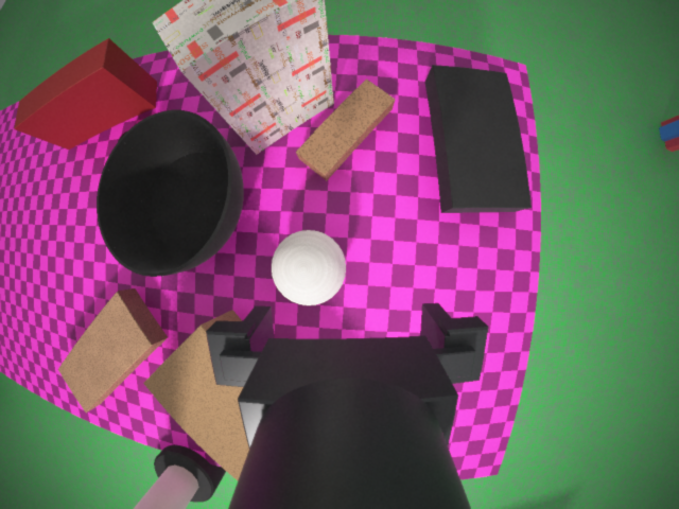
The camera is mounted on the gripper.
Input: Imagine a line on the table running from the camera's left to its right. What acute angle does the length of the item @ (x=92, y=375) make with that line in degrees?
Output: Approximately 39°
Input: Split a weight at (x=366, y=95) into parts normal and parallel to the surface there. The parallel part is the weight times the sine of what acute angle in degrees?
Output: Approximately 0°
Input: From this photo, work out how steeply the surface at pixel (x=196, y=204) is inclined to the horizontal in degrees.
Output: Approximately 0°
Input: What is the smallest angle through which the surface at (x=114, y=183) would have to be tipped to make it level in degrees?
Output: Approximately 85°
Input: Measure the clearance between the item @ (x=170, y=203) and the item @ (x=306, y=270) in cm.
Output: Approximately 4.4 centimetres
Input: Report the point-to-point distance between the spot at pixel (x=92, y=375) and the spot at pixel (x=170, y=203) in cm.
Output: Approximately 24.0 centimetres
